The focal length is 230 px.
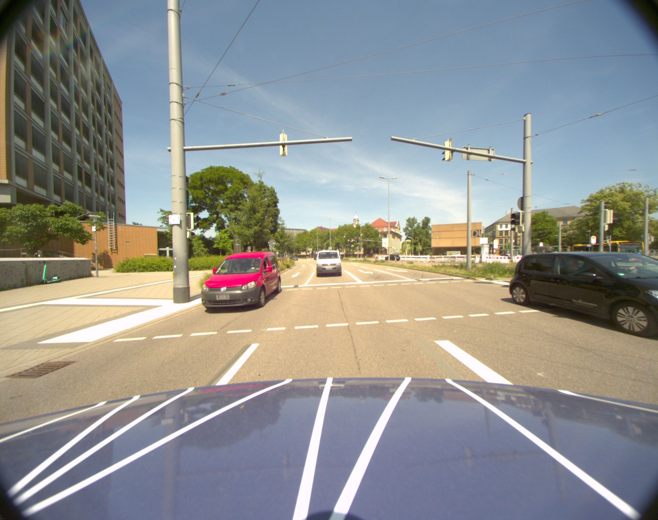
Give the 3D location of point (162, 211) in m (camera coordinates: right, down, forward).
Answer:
(-49.82, -15.06, 68.51)

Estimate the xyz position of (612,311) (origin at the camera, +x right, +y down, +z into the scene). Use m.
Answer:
(5.27, 0.91, 4.32)

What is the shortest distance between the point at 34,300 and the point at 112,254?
864 inches

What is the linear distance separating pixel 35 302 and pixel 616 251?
183ft

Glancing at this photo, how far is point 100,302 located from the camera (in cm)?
837

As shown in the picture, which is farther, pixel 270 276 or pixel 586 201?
pixel 586 201

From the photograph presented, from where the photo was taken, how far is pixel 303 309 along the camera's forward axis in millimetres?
7427

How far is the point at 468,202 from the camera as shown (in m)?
16.1

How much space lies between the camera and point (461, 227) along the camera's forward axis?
46.6 meters

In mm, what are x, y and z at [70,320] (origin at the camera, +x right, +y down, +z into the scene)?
(-7055, 1558, 6278)

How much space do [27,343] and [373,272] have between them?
1867 centimetres

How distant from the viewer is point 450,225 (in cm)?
4740

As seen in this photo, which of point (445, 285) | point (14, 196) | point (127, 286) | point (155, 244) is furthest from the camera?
point (155, 244)

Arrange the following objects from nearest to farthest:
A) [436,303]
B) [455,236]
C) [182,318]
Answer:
[182,318] < [436,303] < [455,236]

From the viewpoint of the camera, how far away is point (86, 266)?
15386mm

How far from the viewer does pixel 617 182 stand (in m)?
64.7

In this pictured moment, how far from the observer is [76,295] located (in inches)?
378

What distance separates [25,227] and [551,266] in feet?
108

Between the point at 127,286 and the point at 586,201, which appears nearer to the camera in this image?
the point at 127,286

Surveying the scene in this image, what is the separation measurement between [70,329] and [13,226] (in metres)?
28.9

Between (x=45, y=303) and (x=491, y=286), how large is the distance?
1751 cm

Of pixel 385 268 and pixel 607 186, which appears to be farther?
pixel 607 186

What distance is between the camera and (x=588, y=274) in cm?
573
